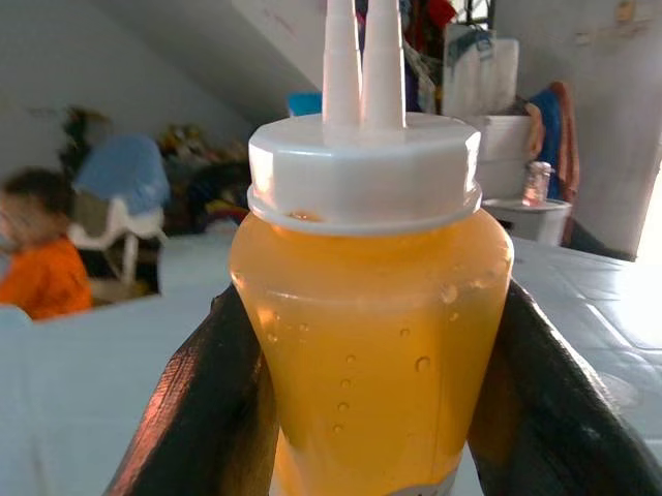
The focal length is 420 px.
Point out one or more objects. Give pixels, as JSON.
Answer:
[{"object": "white twin-nozzle cap", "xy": [365, 159]}]

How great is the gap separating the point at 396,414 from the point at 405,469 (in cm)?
1.4

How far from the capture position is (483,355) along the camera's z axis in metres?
0.064

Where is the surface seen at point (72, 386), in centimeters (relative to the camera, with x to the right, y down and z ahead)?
(-19.3, 10.8, 31.3)

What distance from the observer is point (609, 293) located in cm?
50.6

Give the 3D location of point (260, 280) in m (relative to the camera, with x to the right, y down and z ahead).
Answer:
(-0.010, 0.005, 0.060)

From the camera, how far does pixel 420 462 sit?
0.230ft

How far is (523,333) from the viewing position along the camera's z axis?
0.063m

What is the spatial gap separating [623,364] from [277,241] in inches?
16.02

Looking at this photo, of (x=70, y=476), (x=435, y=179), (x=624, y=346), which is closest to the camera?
(x=435, y=179)

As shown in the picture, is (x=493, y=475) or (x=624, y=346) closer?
(x=493, y=475)

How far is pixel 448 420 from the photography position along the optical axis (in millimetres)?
67

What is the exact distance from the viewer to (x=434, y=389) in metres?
0.063

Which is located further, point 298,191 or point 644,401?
point 644,401

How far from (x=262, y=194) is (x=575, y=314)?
1.585ft

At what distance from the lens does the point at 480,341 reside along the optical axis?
0.205 feet

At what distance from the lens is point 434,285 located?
57 millimetres
